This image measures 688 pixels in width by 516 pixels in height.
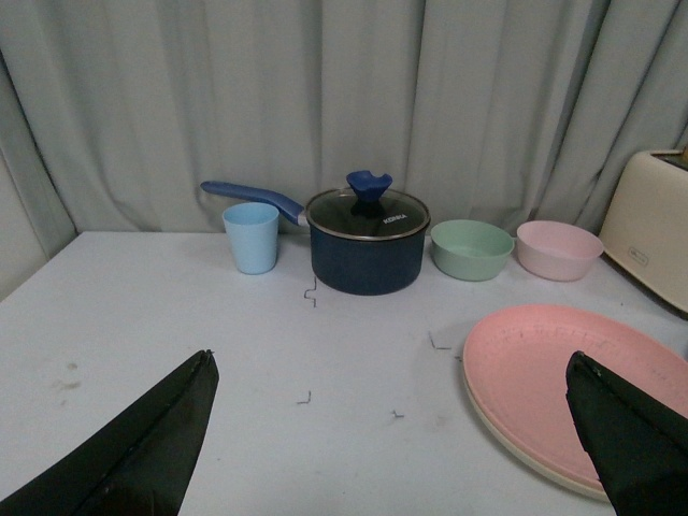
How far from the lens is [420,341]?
0.49 metres

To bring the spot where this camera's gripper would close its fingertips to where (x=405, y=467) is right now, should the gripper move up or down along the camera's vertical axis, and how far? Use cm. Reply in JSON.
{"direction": "down", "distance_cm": 14.8}

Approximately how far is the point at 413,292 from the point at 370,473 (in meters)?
0.28

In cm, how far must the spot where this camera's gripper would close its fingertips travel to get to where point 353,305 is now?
45.5

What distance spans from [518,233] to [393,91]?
0.28 meters

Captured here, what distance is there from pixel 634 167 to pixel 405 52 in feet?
1.21

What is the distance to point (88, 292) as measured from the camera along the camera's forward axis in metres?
0.57

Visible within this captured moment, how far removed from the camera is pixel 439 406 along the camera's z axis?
41.1 centimetres

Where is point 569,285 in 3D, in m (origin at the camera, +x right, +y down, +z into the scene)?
(0.319, 0.030, 0.604)

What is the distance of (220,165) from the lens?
0.63 meters

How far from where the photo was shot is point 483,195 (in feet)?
2.22

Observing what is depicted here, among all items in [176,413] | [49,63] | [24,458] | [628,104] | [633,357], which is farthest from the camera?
[628,104]

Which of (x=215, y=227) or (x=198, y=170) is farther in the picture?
(x=215, y=227)

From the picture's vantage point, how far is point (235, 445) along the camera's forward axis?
1.226ft

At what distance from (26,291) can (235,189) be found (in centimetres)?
31.3

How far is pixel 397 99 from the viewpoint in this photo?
0.57 metres

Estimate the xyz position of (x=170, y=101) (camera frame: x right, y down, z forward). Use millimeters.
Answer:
(-230, -216, 566)

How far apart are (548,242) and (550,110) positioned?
0.21 metres

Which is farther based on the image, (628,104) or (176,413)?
(628,104)

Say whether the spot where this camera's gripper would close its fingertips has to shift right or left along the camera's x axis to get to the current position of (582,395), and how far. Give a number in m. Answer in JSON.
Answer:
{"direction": "right", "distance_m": 0.044}

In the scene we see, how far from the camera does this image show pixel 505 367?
0.45 meters

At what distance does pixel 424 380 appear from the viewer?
1.450 ft

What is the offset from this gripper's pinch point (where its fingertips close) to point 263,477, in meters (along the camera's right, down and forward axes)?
(-0.074, 0.153, 0.246)

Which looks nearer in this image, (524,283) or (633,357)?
(633,357)

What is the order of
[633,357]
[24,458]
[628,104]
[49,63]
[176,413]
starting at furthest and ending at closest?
[628,104] > [49,63] > [633,357] > [24,458] > [176,413]

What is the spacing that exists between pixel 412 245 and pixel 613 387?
46.8cm

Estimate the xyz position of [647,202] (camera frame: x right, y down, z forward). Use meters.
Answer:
(0.418, -0.085, 0.584)
